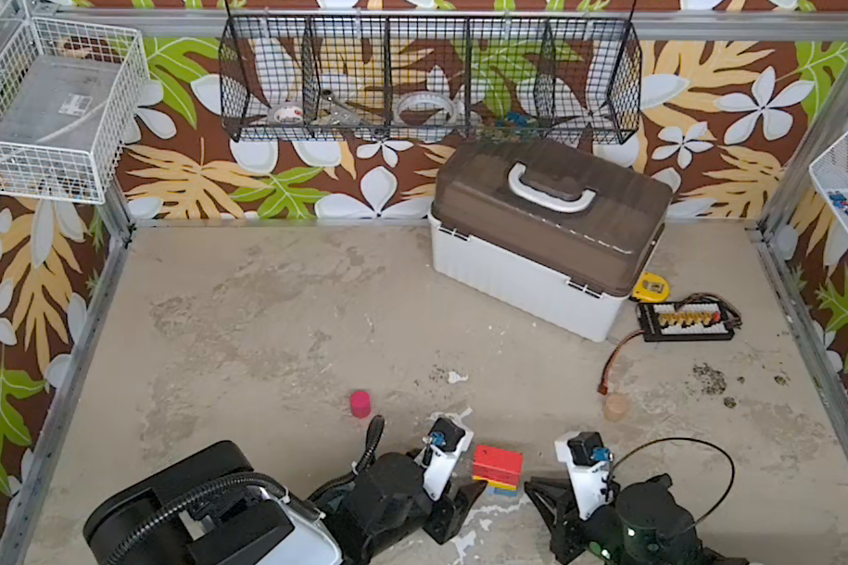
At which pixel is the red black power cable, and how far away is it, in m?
(601, 388), 1.012 m
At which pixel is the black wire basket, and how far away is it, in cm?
(311, 65), 98.5 cm
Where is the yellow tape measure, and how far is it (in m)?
(651, 287), 1.112 m
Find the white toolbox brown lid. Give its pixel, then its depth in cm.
(555, 233), 96.4 cm
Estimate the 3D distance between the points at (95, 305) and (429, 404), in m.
0.614
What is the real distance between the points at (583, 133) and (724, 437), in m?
0.515
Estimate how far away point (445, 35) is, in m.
0.948
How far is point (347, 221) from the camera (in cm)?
126.7
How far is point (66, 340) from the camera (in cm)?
108.6
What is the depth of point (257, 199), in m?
1.238
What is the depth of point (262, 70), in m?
0.994
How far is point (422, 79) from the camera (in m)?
1.003
